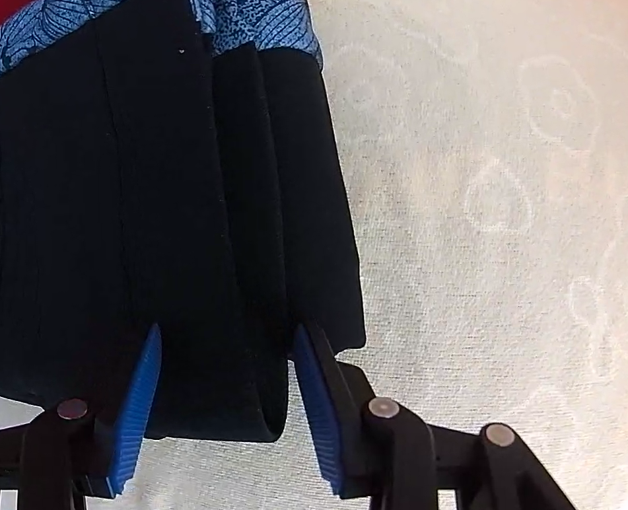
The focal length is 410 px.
Query: Camera-to-surface at x=441, y=211 range (inches)? Leave out the unit.
Result: 6.2
Query: How far is the surface at x=380, y=474 from me, looking through this camera (inches)? Leave out the unit.
Result: 2.7
Query: Find the depth of the surface at x=557, y=398. Measure in inches. Leave out the unit.
Result: 5.8
Query: distance from camera to the surface at x=142, y=413 (inches)? Leave out the unit.
Result: 3.4
Query: please estimate depth for the surface at x=439, y=448
Measure in inches. Leave out the unit.
Result: 3.0
Query: how far the surface at x=380, y=474 from the surface at x=316, y=145
Measure in inches. Leave out the unit.
Result: 4.0
